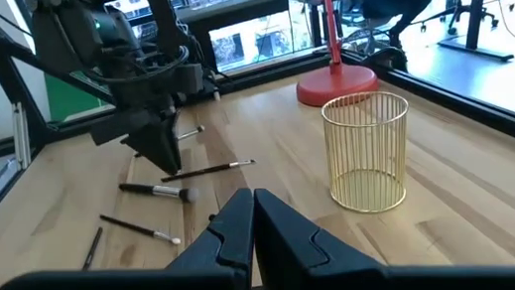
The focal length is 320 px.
What is the forward (approach-axis) distance from the jaw tips to the silver ferrule at (159,190), in centimetres? Round it. Number only.
30
distance left right from fingers to the silver ferrule at (159,190), in centimetres? Round it.
left by 10
